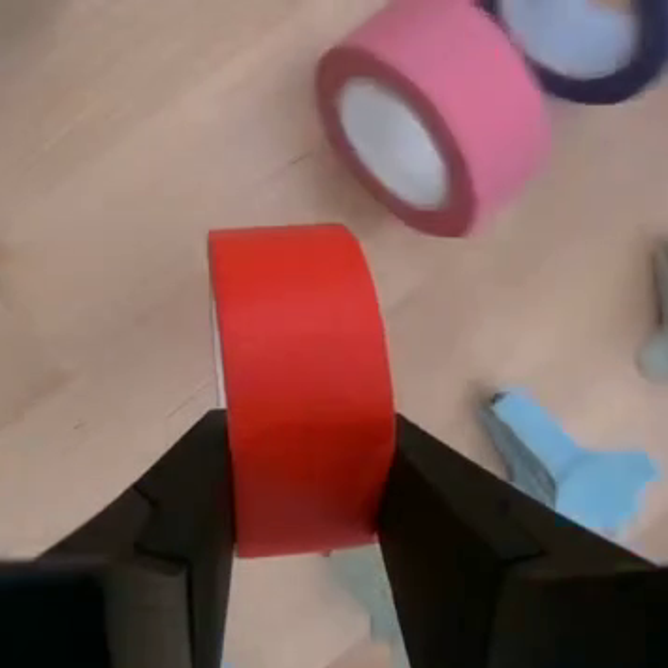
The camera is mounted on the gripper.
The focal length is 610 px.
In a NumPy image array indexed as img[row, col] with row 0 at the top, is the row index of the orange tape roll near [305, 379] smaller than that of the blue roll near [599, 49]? No
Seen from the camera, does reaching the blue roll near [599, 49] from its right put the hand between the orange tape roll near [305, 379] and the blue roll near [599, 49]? No
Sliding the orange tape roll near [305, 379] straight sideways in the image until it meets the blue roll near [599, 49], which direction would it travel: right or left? Right
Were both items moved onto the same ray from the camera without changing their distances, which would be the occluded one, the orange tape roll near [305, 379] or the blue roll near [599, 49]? The blue roll
